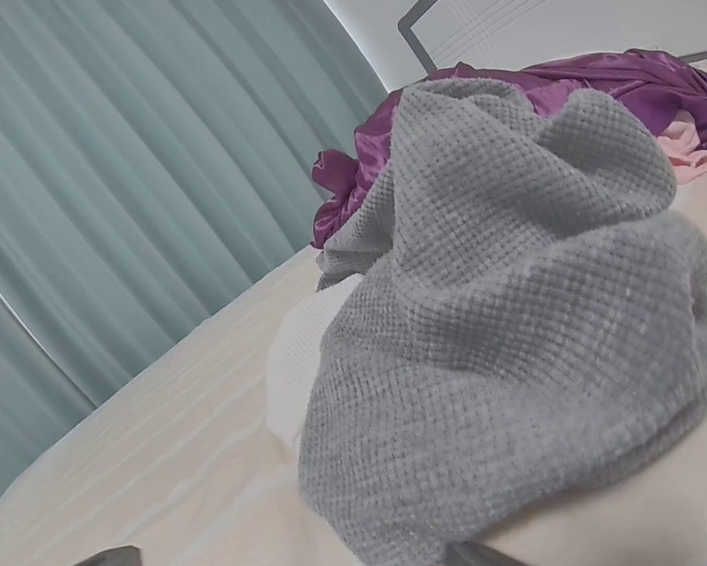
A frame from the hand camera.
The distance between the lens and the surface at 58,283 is 1010 mm.
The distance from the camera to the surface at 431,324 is 101 mm.
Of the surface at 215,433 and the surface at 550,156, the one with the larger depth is the surface at 215,433.
